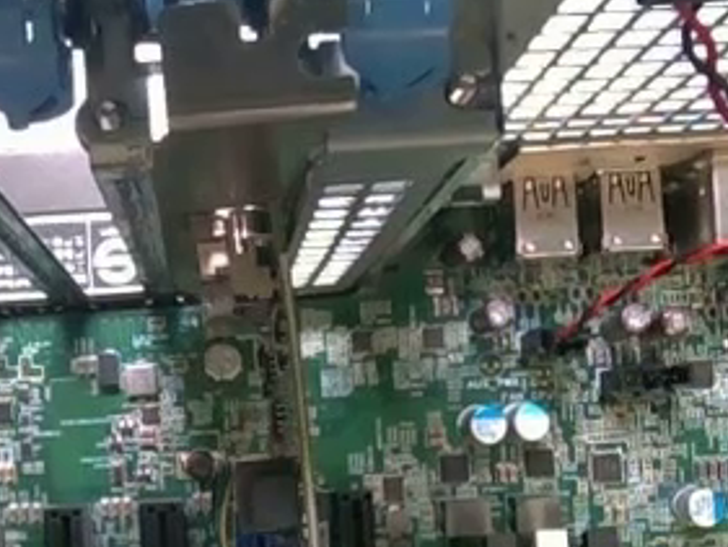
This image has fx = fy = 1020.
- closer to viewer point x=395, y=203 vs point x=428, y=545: Point x=395, y=203
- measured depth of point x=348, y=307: 9.1 inches
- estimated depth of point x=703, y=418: 9.3 inches
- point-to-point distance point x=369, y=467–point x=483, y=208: 2.4 inches
